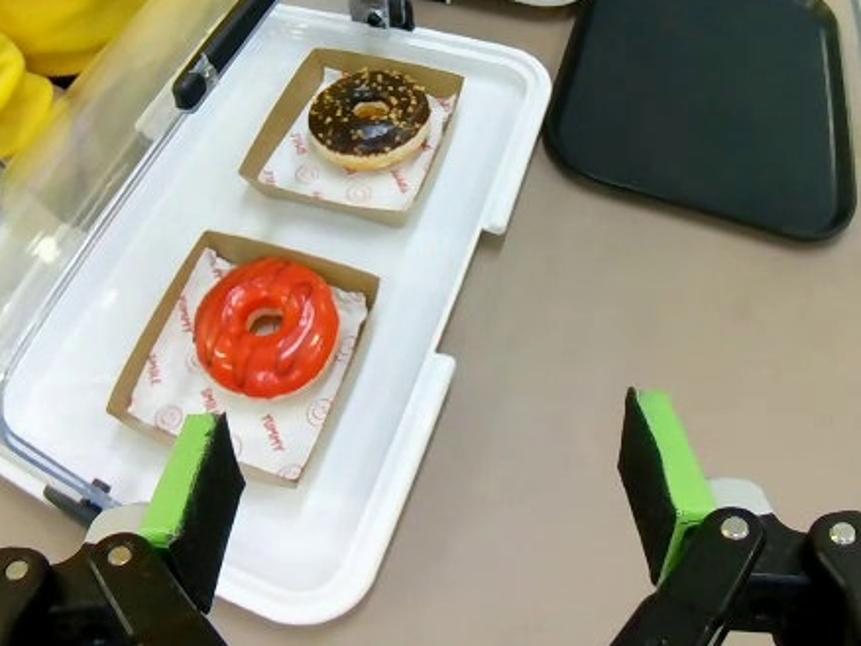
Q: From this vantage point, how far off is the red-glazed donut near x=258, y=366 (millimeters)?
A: Depth: 413 mm.
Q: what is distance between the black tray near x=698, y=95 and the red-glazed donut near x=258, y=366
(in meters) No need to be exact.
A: Around 0.42 m.
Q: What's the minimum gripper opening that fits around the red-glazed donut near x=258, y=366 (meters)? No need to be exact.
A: Close to 0.09 m.
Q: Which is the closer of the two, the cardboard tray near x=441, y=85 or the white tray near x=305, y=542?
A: The white tray, by the look of it.
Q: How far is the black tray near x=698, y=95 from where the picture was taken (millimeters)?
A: About 562 mm from the camera.
